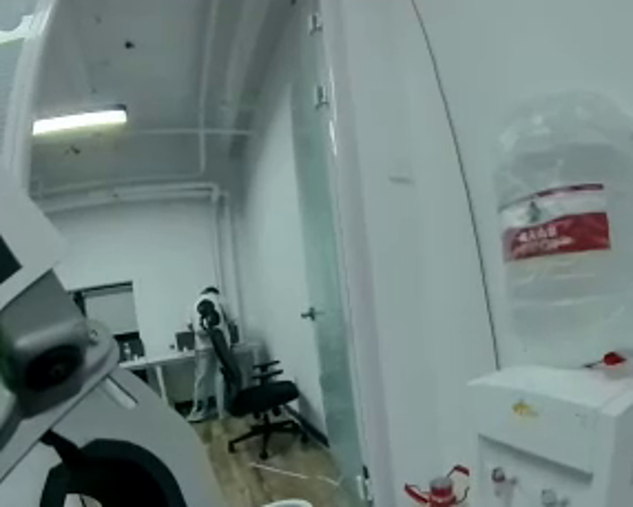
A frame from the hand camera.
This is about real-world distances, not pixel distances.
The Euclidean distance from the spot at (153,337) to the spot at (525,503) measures 445.1 cm.
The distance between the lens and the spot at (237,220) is 445.1 cm.
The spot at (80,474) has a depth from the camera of 9.1 cm.
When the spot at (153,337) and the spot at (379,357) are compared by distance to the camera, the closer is the spot at (379,357).
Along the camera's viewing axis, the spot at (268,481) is 179.3 cm out.
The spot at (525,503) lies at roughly 41.1 cm from the camera.
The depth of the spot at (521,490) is 42.7 cm.
